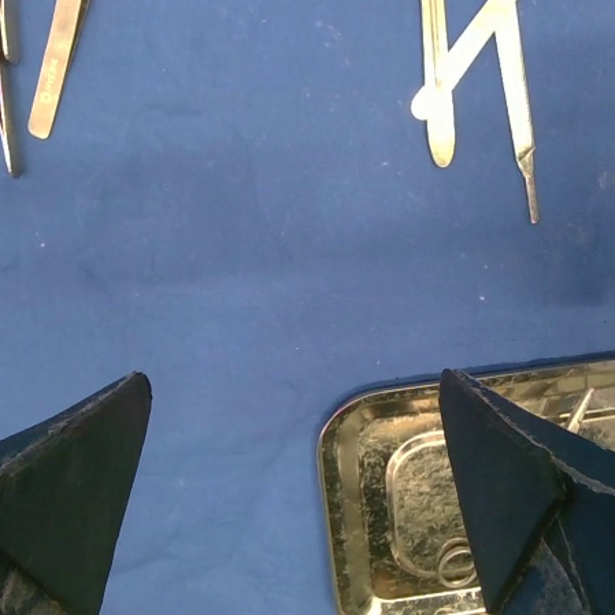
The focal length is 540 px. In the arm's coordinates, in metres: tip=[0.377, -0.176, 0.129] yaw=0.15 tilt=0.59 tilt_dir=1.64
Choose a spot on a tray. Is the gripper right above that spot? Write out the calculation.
Tray: pixel (396, 533)
Where the gripper would land: (292, 286)
Gap right in the picture ≈ 0.056 m
Gap up in the picture ≈ -0.143 m
Picture right, in the arm's axes = (cos(yaw), sin(yaw)) = (cos(0.15), sin(0.15)) = (0.989, 0.149)
Picture up, in the arm's axes = (-sin(yaw), cos(yaw)) = (-0.149, 0.989)
Move = gap right · picture right + gap up · picture up = 0.056 · (0.989, 0.149) + (-0.143) · (-0.149, 0.989) = (0.077, -0.133) m
Goal = tip + move = (0.377, -0.176) + (0.077, -0.133) = (0.454, -0.309) m
Distance to move = √(0.077² + (-0.133)²) = 0.154 m
Lined up (within 0.02 m)? 0.154 ≥ 0.02, so no
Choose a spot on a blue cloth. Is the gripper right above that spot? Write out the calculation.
Blue cloth: pixel (232, 225)
Where the gripper would land: (292, 286)
Gap right in the picture ≈ -0.027 m
Gap up in the picture ≈ 0.029 m
Picture right, in the arm's axes = (cos(yaw), sin(yaw)) = (cos(0.15), sin(0.15)) = (0.989, 0.149)
Picture up, in the arm's axes = (-sin(yaw), cos(yaw)) = (-0.149, 0.989)
Move = gap right · picture right + gap up · picture up = -0.027 · (0.989, 0.149) + 0.029 · (-0.149, 0.989) = (-0.031, 0.025) m
Goal = tip + move = (0.377, -0.176) + (-0.031, 0.025) = (0.346, -0.151) m
Distance to move = √((-0.031)² + 0.025²) = 0.040 m
Lined up (within 0.02 m)? 0.040 ≥ 0.02, so no
